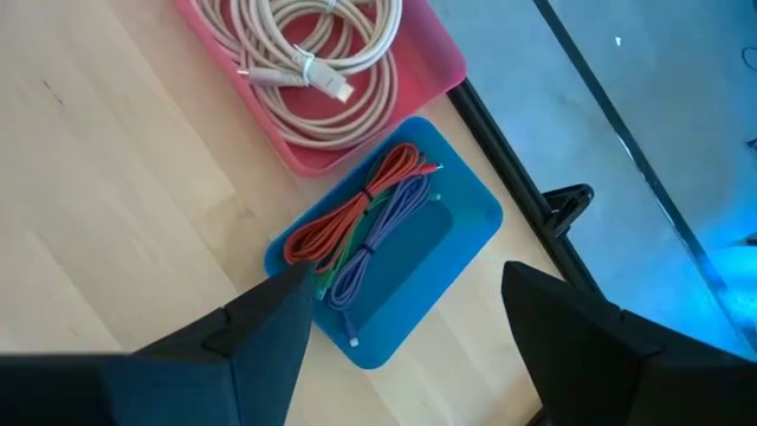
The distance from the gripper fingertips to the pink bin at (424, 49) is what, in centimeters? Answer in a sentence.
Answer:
The Euclidean distance from the gripper fingertips to the pink bin at (424, 49) is 33.2 cm.
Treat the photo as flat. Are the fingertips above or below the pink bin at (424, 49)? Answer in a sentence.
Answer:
The fingertips appear below the pink bin at (424, 49) in the photo.
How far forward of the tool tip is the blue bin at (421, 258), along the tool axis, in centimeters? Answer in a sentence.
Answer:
Ignoring sideways offset, the blue bin at (421, 258) is ahead of the fingertips along the tool axis by 25.1 cm.
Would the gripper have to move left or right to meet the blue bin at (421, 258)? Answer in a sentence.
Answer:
To grasp the blue bin at (421, 258), the jaws have to slide right.
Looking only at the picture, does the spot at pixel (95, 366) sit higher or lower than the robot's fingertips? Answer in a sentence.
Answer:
In the picture, the spot at pixel (95, 366) appears lower than the robot's fingertips.
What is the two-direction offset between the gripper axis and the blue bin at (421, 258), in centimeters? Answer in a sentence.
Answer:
The sideways and vertical offset from the gripper's axis to the blue bin at (421, 258) is 3.3 cm to the right and 12.4 cm down.
